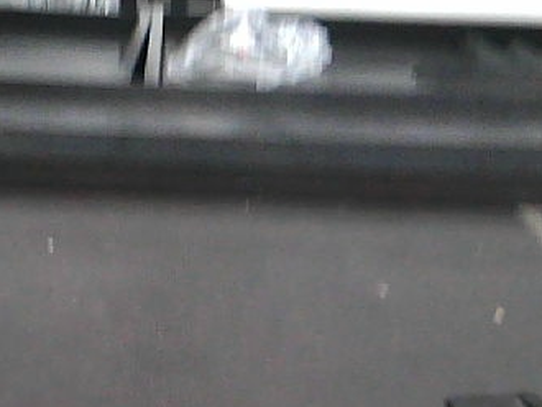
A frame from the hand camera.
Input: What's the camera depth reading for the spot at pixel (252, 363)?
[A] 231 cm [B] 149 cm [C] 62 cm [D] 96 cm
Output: [C] 62 cm
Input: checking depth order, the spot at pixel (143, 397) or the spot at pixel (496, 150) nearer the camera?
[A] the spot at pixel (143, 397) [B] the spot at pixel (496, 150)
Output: [A] the spot at pixel (143, 397)
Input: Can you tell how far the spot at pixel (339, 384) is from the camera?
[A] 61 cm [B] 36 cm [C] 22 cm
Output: [A] 61 cm
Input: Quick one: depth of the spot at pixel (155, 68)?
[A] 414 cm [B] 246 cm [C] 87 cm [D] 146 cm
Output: [D] 146 cm
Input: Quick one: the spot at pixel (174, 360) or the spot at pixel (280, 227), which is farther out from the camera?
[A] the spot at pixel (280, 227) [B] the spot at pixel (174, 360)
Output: [A] the spot at pixel (280, 227)
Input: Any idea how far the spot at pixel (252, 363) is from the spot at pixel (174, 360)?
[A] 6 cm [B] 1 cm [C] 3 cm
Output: [A] 6 cm
